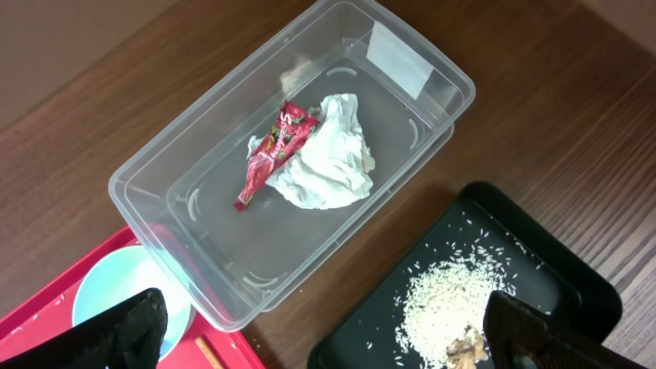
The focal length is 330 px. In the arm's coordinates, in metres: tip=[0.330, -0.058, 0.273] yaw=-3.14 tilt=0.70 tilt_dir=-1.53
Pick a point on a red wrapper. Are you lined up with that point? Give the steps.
Red wrapper: pixel (292, 129)
Where the gripper would land if lowered straight down: (333, 284)
Offset right in the image ≈ -0.047 m
Offset up in the image ≈ 0.169 m
Image right, in the arm's axes = (cos(yaw), sin(yaw)) = (cos(-3.14), sin(-3.14)) = (-1.000, -0.002)
Image up, in the arm's axes = (-sin(yaw), cos(yaw)) = (0.002, -1.000)
Move = offset right × image right + offset up × image up = -0.047 × (-1.000, -0.002) + 0.169 × (0.002, -1.000) = (0.047, -0.169) m
New position = tip + move = (0.330, -0.058) + (0.047, -0.169) = (0.377, -0.227) m
Length of the move = √(0.047² + (-0.169)²) = 0.175 m
Lined up (within 0.02 m)? 0.175 ≥ 0.02, so no
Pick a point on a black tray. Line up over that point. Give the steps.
Black tray: pixel (564, 288)
Where the gripper would land if lowered straight down: (333, 284)
Offset right in the image ≈ 0.253 m
Offset up in the image ≈ -0.003 m
Image right, in the arm's axes = (cos(yaw), sin(yaw)) = (cos(-3.14), sin(-3.14)) = (-1.000, -0.002)
Image up, in the arm's axes = (-sin(yaw), cos(yaw)) = (0.002, -1.000)
Move = offset right × image right + offset up × image up = 0.253 × (-1.000, -0.002) + (-0.003) × (0.002, -1.000) = (-0.253, 0.002) m
New position = tip + move = (0.330, -0.058) + (-0.253, 0.002) = (0.077, -0.056) m
Length of the move = √((-0.253)² + 0.002²) = 0.253 m
Lined up before the move (within 0.02 m)? 0.253 ≥ 0.02, so no
